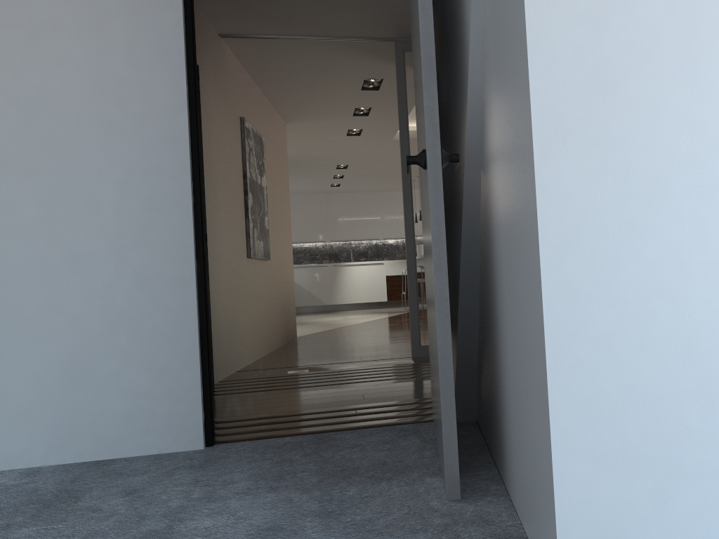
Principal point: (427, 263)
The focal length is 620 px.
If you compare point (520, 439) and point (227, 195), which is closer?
point (520, 439)

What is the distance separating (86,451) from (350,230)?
35.9 feet

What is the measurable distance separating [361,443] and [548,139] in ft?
5.23

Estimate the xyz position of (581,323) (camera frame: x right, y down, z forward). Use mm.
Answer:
(282, 111, 1131)

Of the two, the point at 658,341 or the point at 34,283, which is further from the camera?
the point at 34,283

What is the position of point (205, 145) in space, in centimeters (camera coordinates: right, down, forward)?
(-147, -78, 410)

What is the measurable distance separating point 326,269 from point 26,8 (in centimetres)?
1043

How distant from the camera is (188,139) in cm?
243

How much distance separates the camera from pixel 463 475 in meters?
1.91

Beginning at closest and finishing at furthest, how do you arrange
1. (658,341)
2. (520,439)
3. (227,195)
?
(658,341) < (520,439) < (227,195)

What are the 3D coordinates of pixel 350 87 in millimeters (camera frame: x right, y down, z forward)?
(-751, -1712, 6005)

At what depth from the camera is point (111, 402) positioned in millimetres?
2342

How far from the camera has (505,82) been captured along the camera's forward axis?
4.61 feet

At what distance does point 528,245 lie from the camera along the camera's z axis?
1235 mm

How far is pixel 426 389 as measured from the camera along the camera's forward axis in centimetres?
342

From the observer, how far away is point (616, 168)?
1.14 meters

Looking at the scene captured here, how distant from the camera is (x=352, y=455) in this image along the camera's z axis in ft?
7.21

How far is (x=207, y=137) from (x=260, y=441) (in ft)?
8.01

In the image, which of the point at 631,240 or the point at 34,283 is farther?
the point at 34,283

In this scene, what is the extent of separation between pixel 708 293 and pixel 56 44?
7.99 feet

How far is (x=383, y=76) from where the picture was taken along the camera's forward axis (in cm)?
575

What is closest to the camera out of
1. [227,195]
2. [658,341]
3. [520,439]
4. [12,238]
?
[658,341]

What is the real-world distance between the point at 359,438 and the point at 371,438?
0.05 metres
